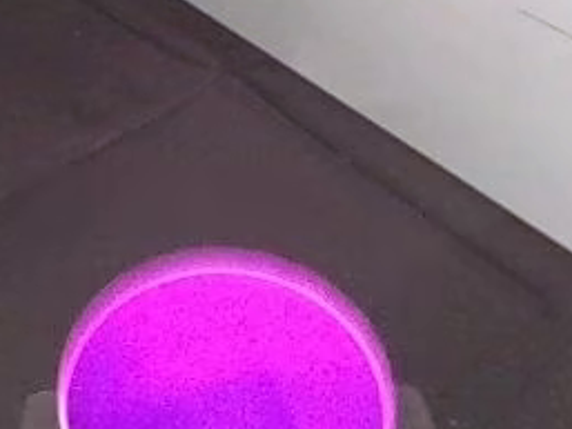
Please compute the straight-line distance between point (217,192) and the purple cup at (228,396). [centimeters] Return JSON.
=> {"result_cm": 22.8}
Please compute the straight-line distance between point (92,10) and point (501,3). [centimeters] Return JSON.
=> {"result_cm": 33.1}
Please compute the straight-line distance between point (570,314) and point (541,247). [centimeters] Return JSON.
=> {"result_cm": 3.8}
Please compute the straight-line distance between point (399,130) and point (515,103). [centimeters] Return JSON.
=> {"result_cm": 12.5}
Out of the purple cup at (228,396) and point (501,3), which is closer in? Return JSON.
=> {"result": "purple cup at (228,396)"}
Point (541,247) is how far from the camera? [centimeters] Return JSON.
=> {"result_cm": 42.5}
